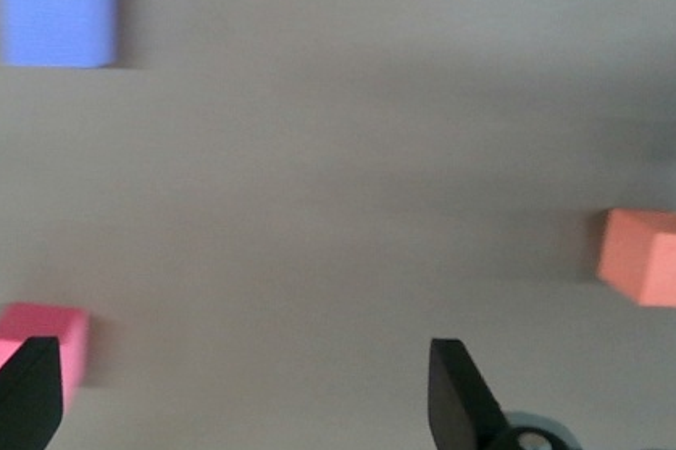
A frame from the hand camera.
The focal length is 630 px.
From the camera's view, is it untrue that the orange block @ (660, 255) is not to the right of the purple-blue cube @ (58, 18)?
yes

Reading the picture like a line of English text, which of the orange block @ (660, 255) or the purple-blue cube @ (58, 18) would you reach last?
the orange block

